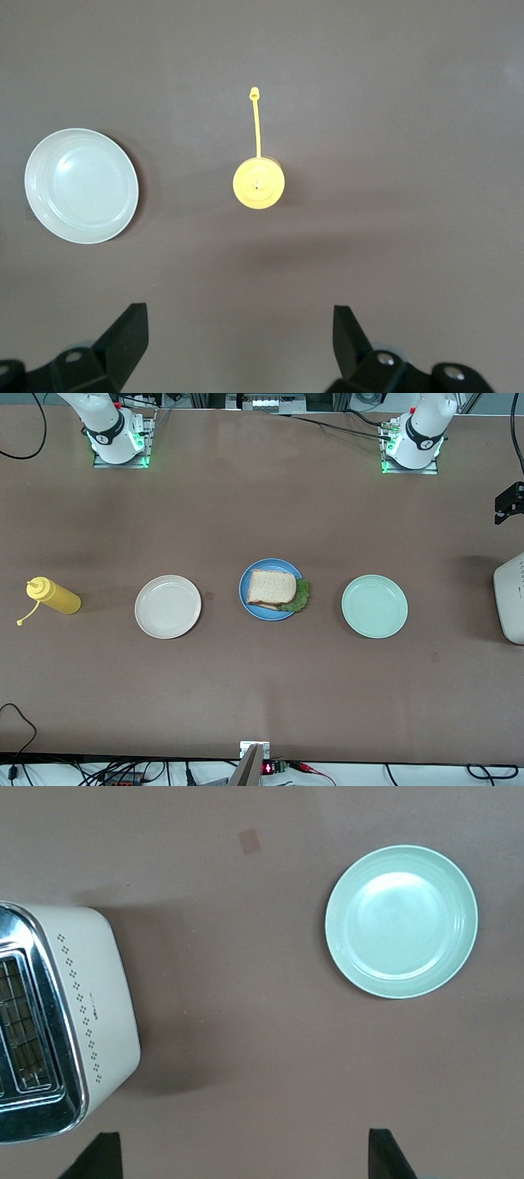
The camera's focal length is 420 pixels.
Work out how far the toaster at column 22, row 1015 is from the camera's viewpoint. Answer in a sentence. The camera is separated from the toaster at column 22, row 1015 by 0.432 meters.
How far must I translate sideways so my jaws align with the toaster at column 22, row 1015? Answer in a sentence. The horizontal offset in the image from the tool tip to the toaster at column 22, row 1015 is 0.253 meters to the left.
